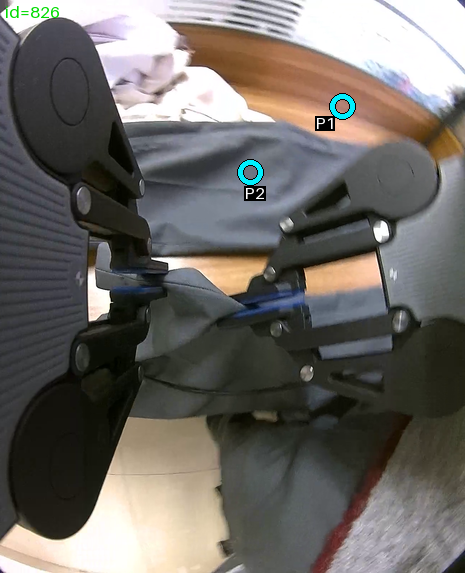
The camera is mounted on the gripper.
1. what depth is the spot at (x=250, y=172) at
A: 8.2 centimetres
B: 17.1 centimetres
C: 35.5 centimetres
C: 35.5 centimetres
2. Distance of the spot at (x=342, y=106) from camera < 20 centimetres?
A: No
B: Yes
A: No
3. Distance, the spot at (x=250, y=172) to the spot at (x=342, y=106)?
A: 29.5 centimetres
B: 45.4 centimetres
B: 45.4 centimetres
